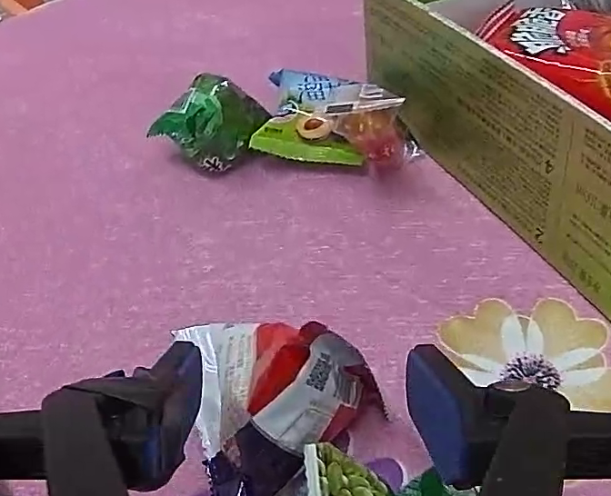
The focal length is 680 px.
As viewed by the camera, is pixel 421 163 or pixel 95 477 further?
pixel 421 163

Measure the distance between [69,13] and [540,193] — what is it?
1.265 ft

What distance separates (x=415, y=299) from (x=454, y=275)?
1.9cm

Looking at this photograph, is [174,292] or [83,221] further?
[83,221]

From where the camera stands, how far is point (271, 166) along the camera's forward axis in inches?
11.95

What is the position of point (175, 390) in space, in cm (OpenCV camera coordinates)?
(-2.2, 2.4, 11.0)

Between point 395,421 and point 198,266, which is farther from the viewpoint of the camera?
point 198,266

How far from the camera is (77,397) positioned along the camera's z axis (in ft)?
0.305

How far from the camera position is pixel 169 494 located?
7.45 inches

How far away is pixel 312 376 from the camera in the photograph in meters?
0.165

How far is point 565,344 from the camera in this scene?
218mm

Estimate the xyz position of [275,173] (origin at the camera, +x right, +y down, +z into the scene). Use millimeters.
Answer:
(-14, -33, 300)

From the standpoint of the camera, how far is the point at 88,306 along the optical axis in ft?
0.813

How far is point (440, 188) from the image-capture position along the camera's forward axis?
0.932 feet

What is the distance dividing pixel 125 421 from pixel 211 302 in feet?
0.499

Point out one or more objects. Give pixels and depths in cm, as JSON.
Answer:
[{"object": "red-and-silver snack packet", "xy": [295, 399], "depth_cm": 16.4}]

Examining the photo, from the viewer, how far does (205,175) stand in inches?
11.91

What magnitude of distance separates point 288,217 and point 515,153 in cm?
9.5
